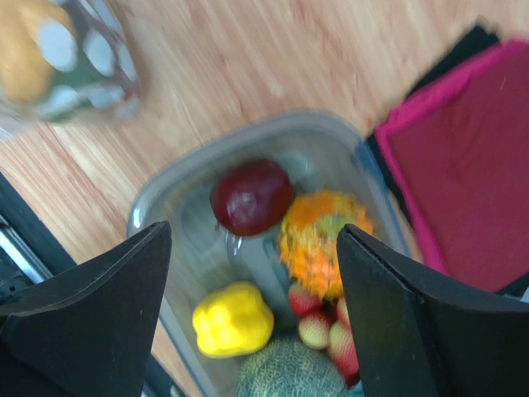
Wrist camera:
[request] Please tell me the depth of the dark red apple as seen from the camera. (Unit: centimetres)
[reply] The depth of the dark red apple is 35.6 centimetres.
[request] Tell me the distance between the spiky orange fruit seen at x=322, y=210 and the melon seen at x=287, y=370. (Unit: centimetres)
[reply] Measured in 3D, the distance from the spiky orange fruit seen at x=322, y=210 to the melon seen at x=287, y=370 is 16.0 centimetres.
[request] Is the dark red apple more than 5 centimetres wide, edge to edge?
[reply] yes
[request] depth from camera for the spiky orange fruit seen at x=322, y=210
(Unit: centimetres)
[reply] The camera sees the spiky orange fruit seen at x=322, y=210 at a depth of 34.9 centimetres.
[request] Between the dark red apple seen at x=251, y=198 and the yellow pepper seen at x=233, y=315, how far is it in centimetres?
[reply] Between the yellow pepper seen at x=233, y=315 and the dark red apple seen at x=251, y=198, the distance is 11.8 centimetres.
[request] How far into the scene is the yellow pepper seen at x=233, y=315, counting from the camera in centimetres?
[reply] The yellow pepper seen at x=233, y=315 appears at a camera distance of 36.4 centimetres.
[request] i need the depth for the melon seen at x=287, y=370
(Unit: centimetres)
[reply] Looking through the camera, the melon seen at x=287, y=370 is about 35.8 centimetres away.
